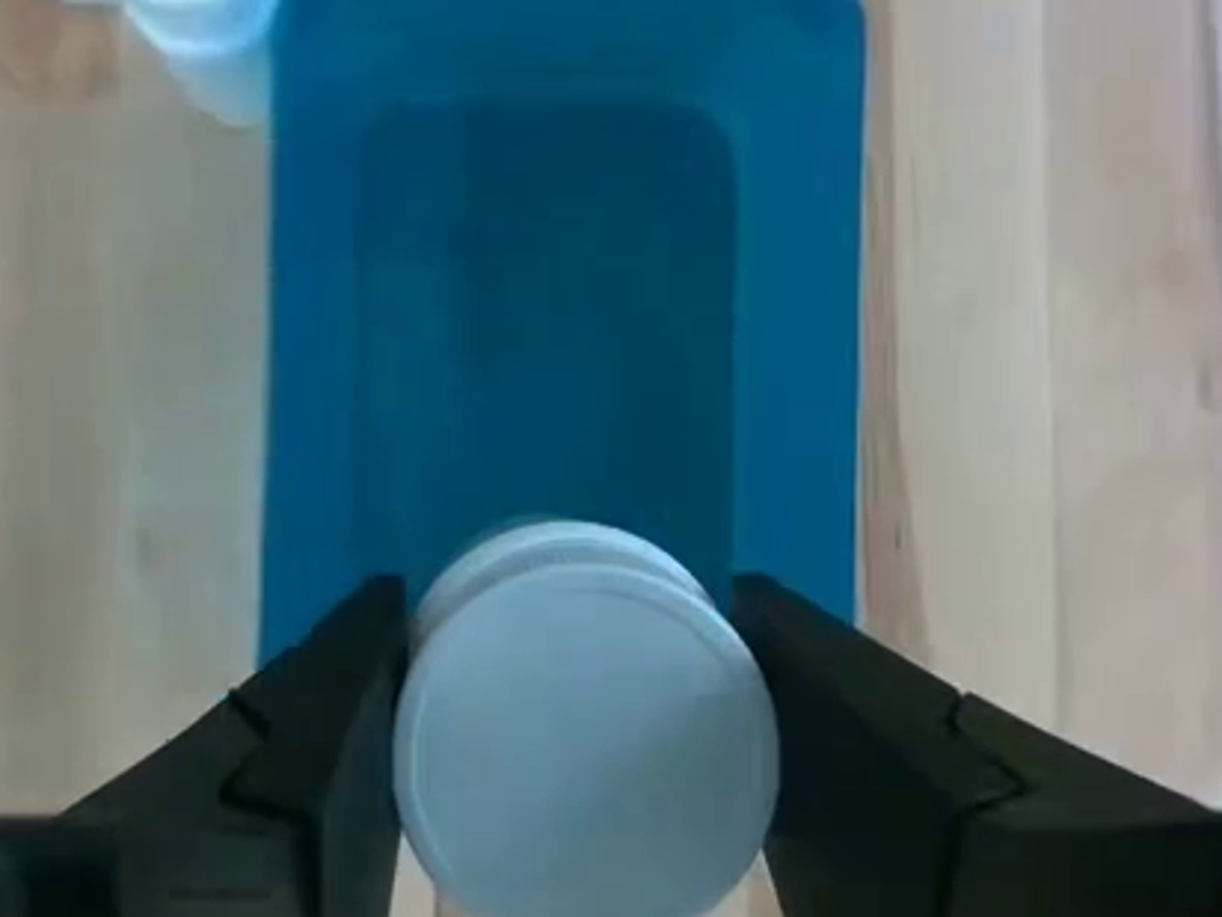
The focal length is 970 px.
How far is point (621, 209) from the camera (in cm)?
27.1
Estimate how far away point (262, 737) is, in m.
0.07
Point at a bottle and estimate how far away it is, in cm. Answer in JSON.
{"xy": [585, 734], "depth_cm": 8.5}
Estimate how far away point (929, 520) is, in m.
0.27
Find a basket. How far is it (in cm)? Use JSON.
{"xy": [562, 289], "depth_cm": 27.1}
